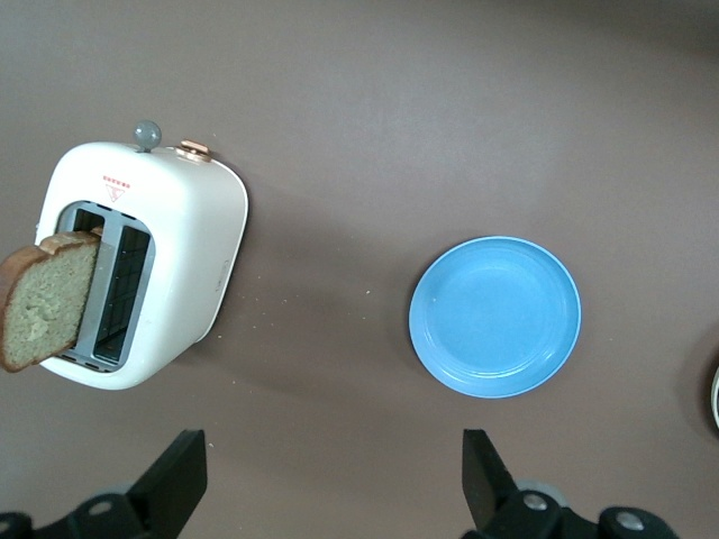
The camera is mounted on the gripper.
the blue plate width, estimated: 20.0 centimeters.
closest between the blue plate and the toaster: The toaster.
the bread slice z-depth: 33.4 centimeters.
